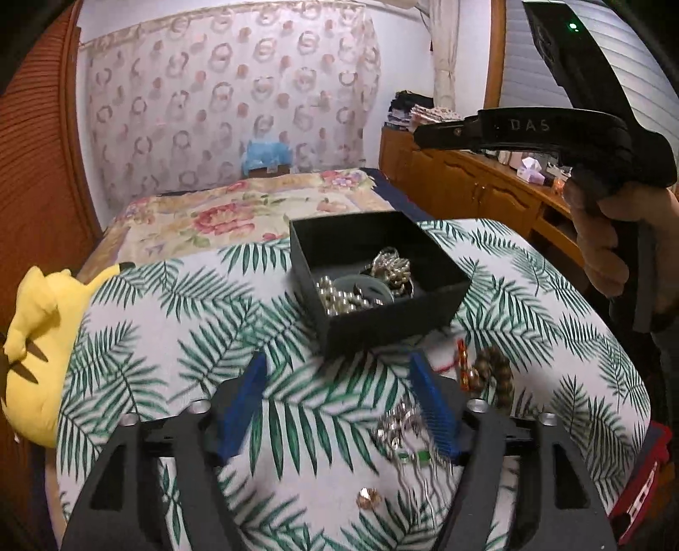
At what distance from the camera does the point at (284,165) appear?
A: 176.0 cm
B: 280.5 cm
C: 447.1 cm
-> A
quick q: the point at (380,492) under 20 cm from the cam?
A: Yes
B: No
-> A
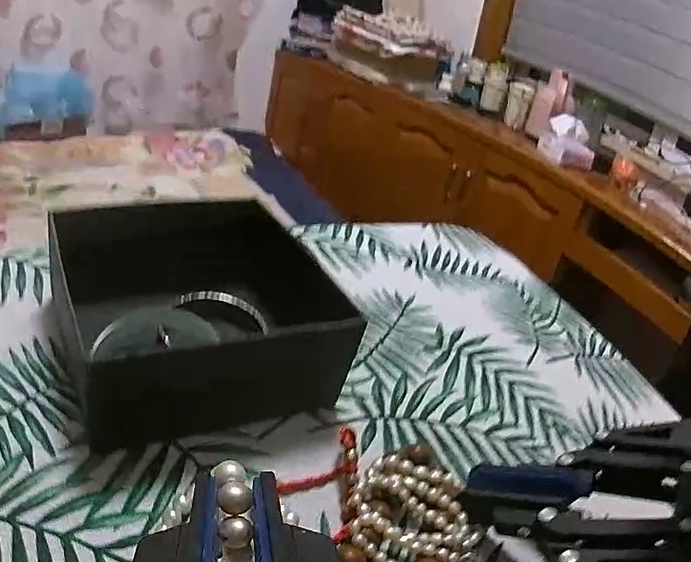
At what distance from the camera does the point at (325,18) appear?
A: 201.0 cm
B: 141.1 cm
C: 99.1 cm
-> A
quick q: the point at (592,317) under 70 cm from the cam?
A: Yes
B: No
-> B
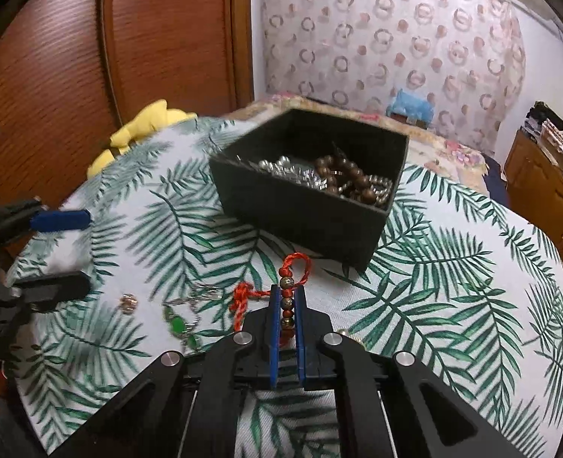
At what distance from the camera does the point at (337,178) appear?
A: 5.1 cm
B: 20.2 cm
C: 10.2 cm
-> B
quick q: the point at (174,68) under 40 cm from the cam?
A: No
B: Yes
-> A
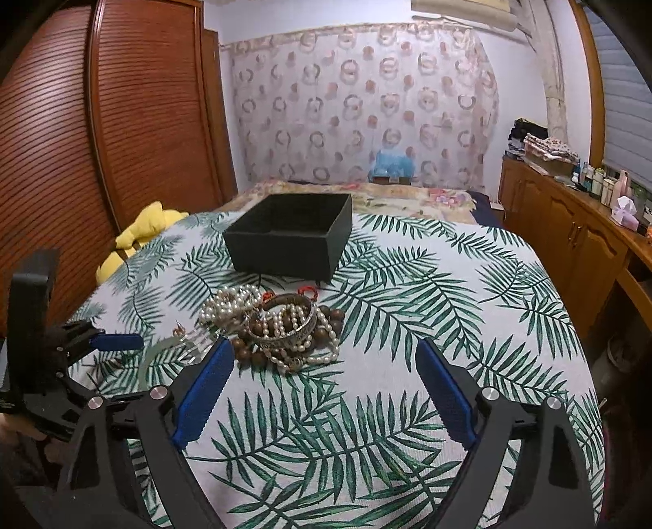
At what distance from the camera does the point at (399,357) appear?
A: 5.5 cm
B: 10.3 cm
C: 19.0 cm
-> C
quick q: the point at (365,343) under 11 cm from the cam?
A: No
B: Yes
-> A
